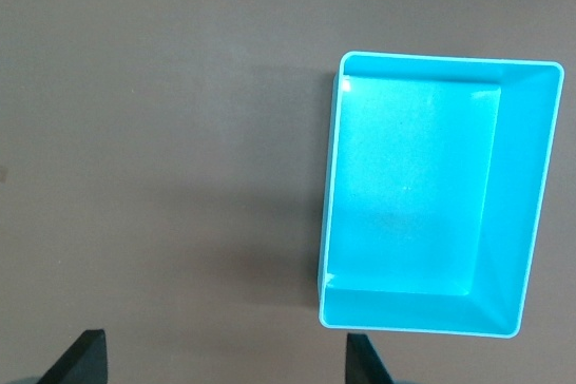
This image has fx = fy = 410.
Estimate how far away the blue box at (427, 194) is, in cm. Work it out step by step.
Physical size: about 24.7 cm
Opposite edges: (326, 186), (542, 203)
Apparent size = sqrt((542 - 326)^2 + (203 - 186)^2) = 217 px
Depth = focal length * physical size / apparent size = 410 * 24.7 / 217 = 46.7 cm
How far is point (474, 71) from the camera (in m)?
0.484
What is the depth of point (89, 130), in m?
0.558
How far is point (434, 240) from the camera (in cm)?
56.7
